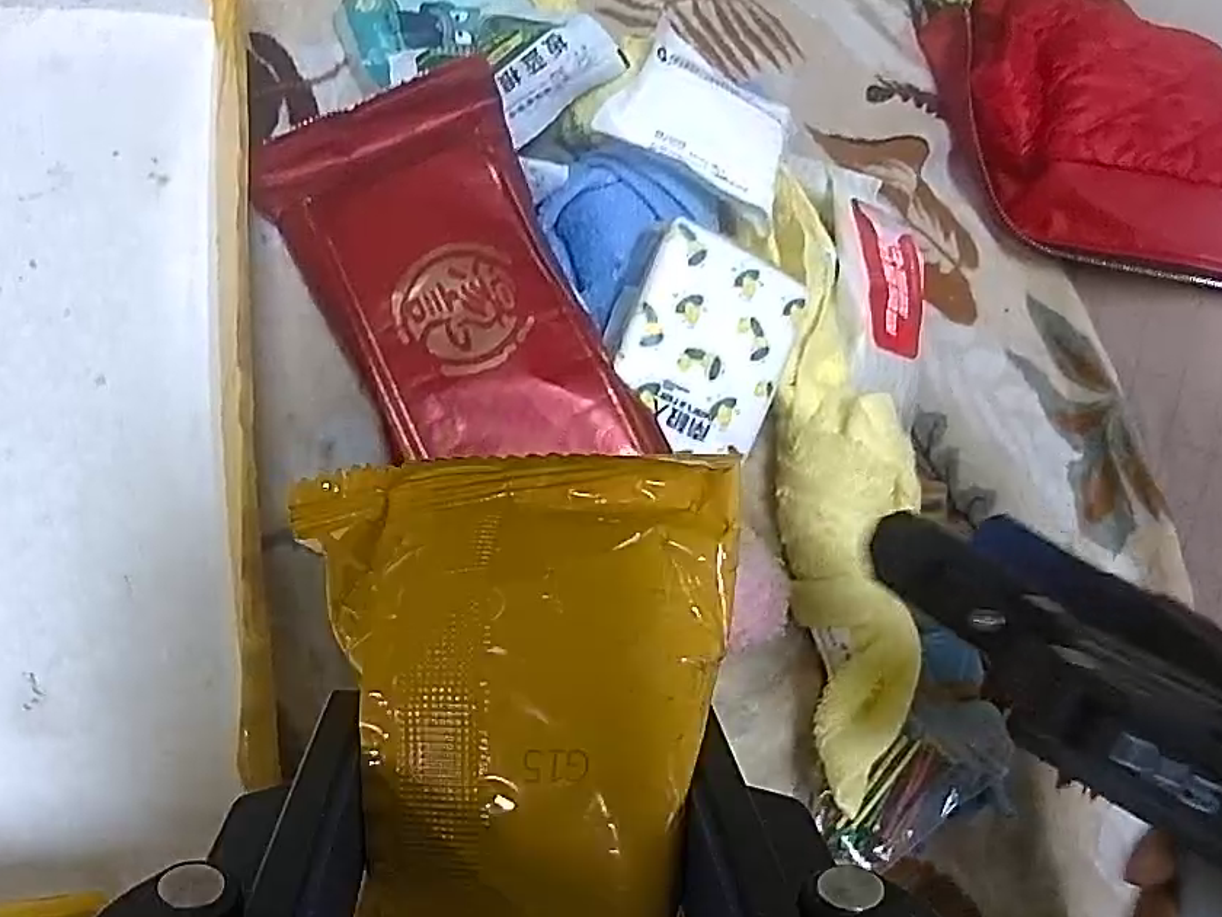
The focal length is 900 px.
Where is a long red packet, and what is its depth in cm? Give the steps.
Location: (399, 201)
Edge pixels: (347, 353), (546, 259)
Apparent size = sqrt((546 - 347)^2 + (353 - 259)^2) = 220 px
Physical size: about 6.1 cm
Depth = focal length * physical size / apparent size = 900 * 6.1 / 220 = 25.0 cm
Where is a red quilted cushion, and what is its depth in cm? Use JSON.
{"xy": [1119, 141], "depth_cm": 40.6}
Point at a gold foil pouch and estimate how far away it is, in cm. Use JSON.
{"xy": [528, 622], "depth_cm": 10.6}
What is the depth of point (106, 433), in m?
0.215
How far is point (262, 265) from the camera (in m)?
0.256
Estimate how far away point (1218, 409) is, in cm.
40.3
